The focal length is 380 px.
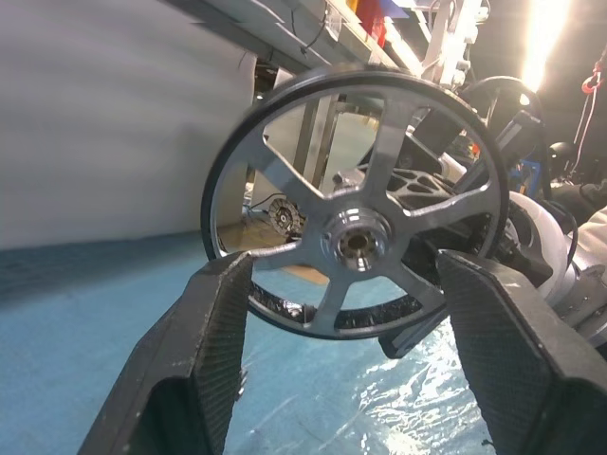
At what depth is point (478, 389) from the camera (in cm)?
8.2

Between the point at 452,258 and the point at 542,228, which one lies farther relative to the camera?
the point at 542,228

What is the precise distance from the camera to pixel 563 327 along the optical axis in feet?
0.213

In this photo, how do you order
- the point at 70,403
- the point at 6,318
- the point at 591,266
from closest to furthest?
the point at 591,266
the point at 70,403
the point at 6,318

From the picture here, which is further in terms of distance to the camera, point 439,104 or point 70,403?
point 70,403

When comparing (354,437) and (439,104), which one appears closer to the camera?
(439,104)

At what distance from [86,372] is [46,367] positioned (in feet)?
0.115

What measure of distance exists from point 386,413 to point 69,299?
39.2cm

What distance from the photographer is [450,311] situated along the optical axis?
0.098 m

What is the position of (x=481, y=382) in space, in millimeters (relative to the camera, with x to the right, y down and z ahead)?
(37, 33, 79)

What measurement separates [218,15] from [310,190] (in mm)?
684

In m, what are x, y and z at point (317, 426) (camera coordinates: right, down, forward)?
(0.009, 0.173, 0.329)

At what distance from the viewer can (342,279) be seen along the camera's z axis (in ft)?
0.367

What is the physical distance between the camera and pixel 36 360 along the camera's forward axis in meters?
0.342

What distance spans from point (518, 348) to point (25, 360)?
1.365ft

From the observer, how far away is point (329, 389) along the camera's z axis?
38.2cm

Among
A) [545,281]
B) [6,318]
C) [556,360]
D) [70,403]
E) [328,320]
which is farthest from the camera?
[6,318]

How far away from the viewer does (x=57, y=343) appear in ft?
1.216

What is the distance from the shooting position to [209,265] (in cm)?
9.1

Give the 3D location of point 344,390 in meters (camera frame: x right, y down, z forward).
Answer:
(0.039, 0.166, 0.387)

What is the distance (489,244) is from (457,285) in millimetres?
27

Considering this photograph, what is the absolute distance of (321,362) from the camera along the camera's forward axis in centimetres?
42.8

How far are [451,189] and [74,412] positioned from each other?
12.81 inches
